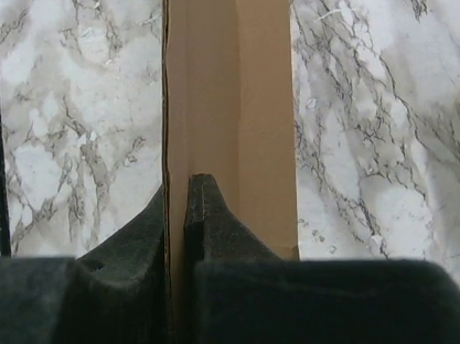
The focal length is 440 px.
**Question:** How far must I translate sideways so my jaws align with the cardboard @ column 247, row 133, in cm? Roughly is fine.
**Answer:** right: 3 centimeters

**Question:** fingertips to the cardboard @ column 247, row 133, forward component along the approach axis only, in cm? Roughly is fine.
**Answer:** 5 centimeters

